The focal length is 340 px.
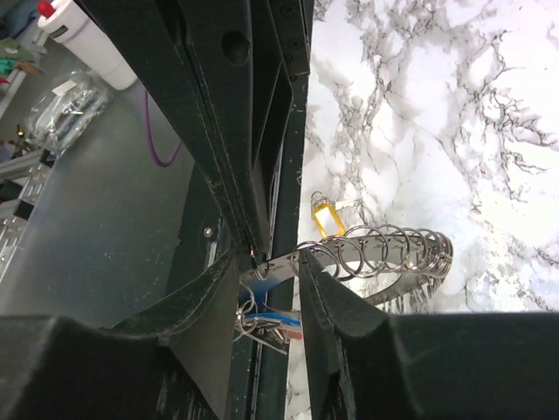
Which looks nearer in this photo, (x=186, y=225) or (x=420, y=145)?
(x=420, y=145)

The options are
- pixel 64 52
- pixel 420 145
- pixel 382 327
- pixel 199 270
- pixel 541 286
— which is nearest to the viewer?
pixel 382 327

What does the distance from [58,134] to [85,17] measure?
8.54 inches

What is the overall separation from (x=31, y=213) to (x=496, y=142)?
738 millimetres

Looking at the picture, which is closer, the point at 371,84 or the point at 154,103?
the point at 371,84

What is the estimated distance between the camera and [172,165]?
50.0 centimetres

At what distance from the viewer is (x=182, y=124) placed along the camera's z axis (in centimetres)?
11.4

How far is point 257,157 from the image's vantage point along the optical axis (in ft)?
0.423

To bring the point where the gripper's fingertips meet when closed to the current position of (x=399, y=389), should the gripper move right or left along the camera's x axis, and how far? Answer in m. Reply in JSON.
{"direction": "right", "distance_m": 0.017}

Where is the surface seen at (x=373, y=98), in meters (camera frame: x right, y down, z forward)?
(0.104, -0.129, 0.390)

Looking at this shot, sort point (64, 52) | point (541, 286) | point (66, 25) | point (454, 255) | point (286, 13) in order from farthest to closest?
point (64, 52)
point (66, 25)
point (454, 255)
point (541, 286)
point (286, 13)

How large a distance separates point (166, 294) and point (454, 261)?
11.92 inches

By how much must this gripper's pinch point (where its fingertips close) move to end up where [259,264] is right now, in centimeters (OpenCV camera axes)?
(-0.4, 0.4, 0.4)

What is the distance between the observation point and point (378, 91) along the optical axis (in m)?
0.391

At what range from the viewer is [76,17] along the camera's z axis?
1.843 feet

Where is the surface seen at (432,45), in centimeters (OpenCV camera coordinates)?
(17.1, -18.8, 38.5)

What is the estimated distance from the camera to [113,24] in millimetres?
94

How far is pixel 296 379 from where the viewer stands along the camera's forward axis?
0.953 feet

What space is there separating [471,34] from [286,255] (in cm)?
36.1

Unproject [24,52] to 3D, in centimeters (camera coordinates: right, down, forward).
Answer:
(-140.7, -87.4, 185.8)

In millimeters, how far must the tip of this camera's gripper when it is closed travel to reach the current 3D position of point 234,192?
37

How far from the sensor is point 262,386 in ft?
0.999

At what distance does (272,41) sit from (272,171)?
54 millimetres

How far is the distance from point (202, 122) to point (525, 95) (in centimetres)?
32.7

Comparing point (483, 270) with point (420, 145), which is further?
point (420, 145)

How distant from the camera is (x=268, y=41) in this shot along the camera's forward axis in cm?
13.0

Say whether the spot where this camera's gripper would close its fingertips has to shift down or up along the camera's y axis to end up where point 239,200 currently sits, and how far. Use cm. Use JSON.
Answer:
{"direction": "up", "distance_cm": 2.4}
